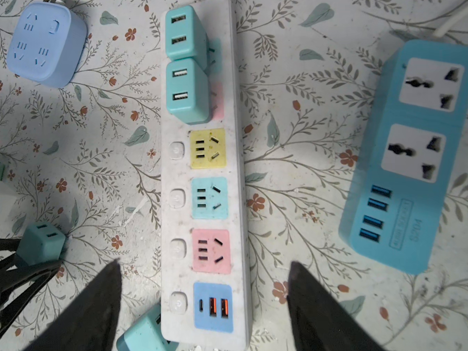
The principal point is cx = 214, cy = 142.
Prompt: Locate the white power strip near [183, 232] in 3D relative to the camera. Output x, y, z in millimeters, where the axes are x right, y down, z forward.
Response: -20, 78, 214

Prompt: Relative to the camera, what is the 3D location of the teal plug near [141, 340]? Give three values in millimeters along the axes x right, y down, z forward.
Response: -58, 172, 216

